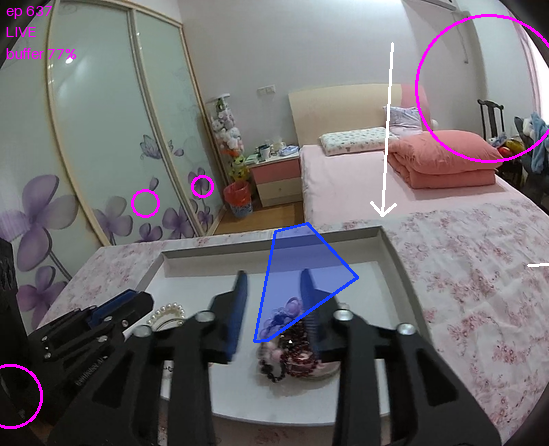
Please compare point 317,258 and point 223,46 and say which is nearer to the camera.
point 317,258
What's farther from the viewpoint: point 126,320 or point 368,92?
point 368,92
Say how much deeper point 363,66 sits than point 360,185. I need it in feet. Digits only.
1.5
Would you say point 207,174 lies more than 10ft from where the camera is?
no
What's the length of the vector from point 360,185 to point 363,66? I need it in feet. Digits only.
4.8
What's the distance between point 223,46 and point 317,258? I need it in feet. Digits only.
7.6
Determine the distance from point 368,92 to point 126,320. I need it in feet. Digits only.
7.4
